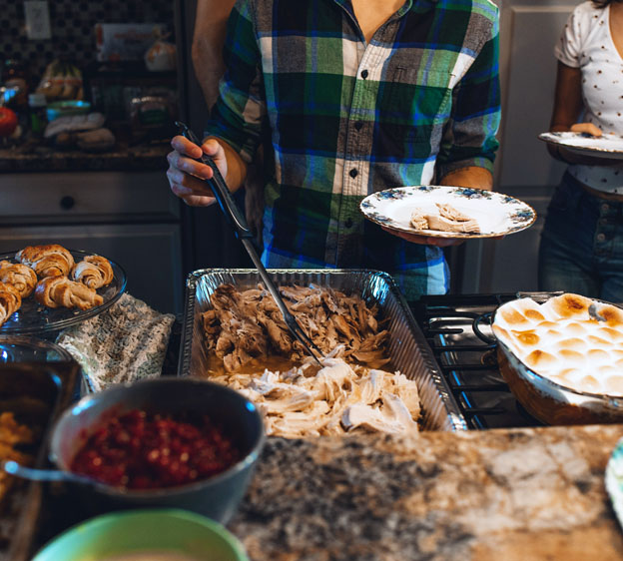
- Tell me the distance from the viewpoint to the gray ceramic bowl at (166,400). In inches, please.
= 35.5
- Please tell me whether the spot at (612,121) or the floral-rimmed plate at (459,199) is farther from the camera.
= spot at (612,121)
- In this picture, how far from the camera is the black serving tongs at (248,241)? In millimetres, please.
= 1284
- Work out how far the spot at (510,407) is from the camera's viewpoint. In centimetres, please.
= 114.5
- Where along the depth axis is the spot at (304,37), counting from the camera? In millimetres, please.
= 1492
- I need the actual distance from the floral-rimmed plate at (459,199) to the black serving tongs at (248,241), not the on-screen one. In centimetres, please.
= 36.3
